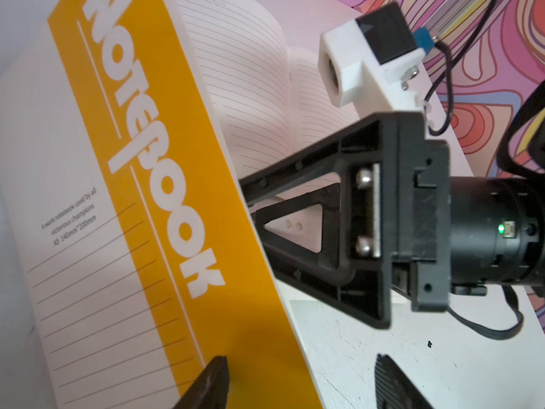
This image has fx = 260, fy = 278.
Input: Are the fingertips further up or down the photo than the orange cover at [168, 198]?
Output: down
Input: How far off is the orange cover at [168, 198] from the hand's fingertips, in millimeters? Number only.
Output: 79
